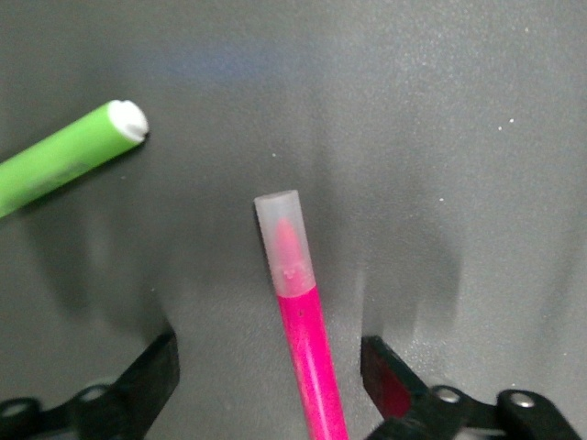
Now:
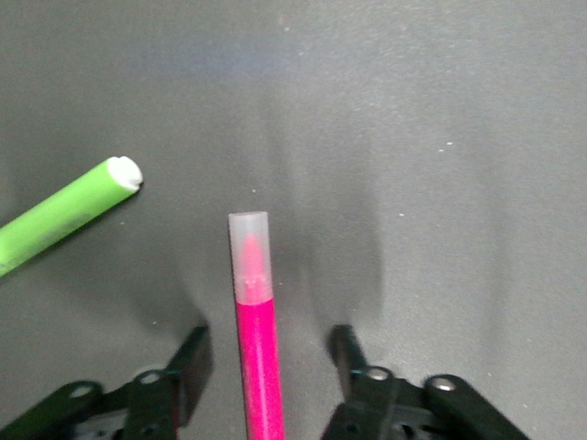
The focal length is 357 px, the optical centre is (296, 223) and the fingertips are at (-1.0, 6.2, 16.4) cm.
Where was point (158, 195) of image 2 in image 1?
[164, 150]
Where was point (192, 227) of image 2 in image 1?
[200, 190]
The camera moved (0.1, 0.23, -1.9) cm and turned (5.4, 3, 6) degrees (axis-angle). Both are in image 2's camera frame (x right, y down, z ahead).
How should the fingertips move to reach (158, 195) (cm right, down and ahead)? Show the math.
Match in image 1: (164, 150)
Lens distortion: small
Corrected for the turn = (164, 150) rotated by (-5.4, -3, -6) degrees = (139, 198)
Disparity in x = 139 − 158 = -19 px
Pixels from centre = 139 − 296 = -157 px
Depth = (focal length × move right − pixels from centre × move ahead) ÷ disparity = (357 × 0.1 − (-157) × (-1.9)) ÷ (-19) = (35.7 − 298.3) ÷ (-19) = -262.6 ÷ (-19) = 13.8 cm
Right of the camera = (x − centre x) × depth ÷ focal length = (158 − 296) × 13.8 ÷ 357 = -5.3 cm
Down from the camera = (y − centre y) × depth ÷ focal length = (195 − 223) × 13.8 ÷ 357 = -1.1 cm
Offset = (right, down, depth) − fingertips = (-5.3, -1.1, 13.8) − (-1.0, 6.2, 16.4) = (-4.3, -7.3, -2.6) cm
Between the fingers? no
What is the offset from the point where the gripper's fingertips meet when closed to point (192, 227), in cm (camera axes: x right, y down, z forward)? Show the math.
Match in image 1: (200, 190)
Lens distortion: small
Corrected for the turn = (200, 190) rotated by (-5.4, -3, -6) degrees = (179, 235)
Disparity in x = 179 − 192 = -13 px
Pixels from centre = 179 − 296 = -117 px
Depth = (focal length × move right − pixels from centre × move ahead) ÷ disparity = (357 × 0.1 − (-117) × (-1.9)) ÷ (-13) = (35.7 − 222.3) ÷ (-13) = -186.6 ÷ (-13) = 14.4 cm
Right of the camera = (x − centre x) × depth ÷ focal length = (192 − 296) × 14.4 ÷ 357 = -4.2 cm
Down from the camera = (y − centre y) × depth ÷ focal length = (227 − 223) × 14.4 ÷ 357 = 0.2 cm
Offset = (right, down, depth) − fingertips = (-4.2, 0.2, 14.4) − (-1.0, 6.2, 16.4) = (-3.2, -6.0, -2.0) cm
Between the fingers? no
